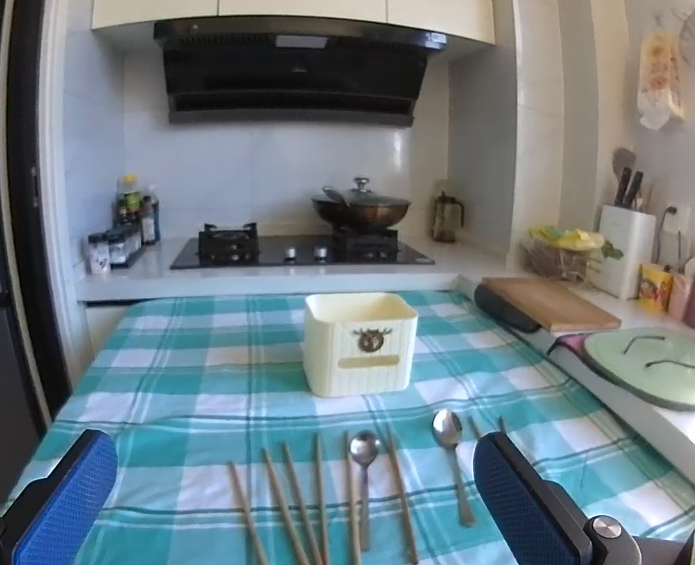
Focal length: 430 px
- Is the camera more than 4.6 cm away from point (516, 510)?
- yes
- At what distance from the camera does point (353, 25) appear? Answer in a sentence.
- The distance from the camera to point (353, 25) comes out to 111.5 cm.
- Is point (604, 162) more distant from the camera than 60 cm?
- yes
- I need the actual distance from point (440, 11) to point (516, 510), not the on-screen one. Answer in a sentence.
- Measured in 3D, the distance from point (440, 11) to point (516, 510) is 141.6 cm.
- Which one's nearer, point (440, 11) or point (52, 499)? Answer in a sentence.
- Between point (440, 11) and point (52, 499), the one closer to the camera is point (52, 499).
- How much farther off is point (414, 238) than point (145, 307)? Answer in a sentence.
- The distance from the camera to point (414, 238) exceeds that to point (145, 307) by 68.9 cm.
